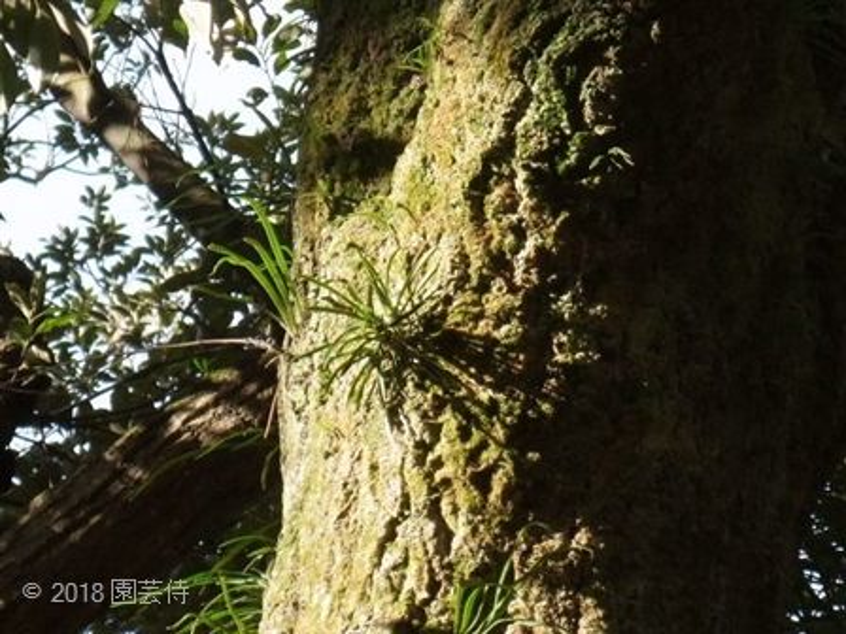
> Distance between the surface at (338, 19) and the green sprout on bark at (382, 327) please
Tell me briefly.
81cm
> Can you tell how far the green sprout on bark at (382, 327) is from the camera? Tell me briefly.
Roughly 336cm.
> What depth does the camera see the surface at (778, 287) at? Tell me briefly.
Looks like 362cm.
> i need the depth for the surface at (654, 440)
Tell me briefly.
Maybe 331cm.
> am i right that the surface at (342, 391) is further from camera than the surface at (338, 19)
no
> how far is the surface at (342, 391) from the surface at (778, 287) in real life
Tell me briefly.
Around 71cm.
